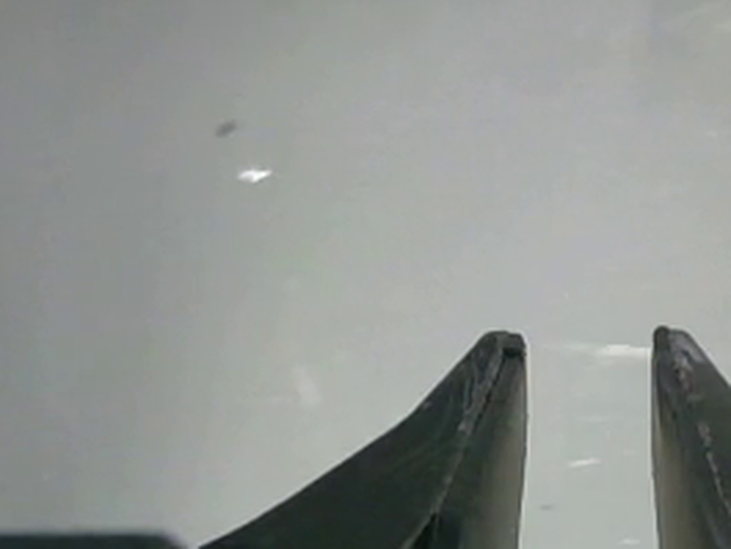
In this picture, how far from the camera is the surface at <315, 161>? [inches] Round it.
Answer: The depth is 9 inches.
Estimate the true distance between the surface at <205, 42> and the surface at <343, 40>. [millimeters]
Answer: Close to 25 millimeters.
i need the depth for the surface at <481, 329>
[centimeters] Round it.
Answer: It's about 25 centimeters away.
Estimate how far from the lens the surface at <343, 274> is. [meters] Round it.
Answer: It's 0.24 meters away.
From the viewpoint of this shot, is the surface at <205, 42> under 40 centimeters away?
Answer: yes
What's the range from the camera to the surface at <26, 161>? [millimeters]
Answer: Around 221 millimeters.
